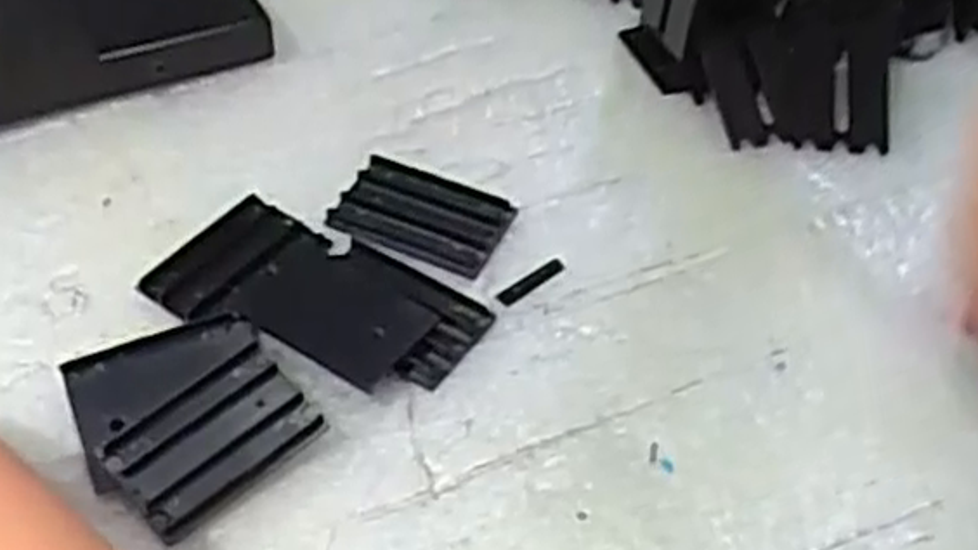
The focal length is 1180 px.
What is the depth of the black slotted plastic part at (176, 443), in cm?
33.8
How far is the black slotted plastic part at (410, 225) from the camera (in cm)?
39.4
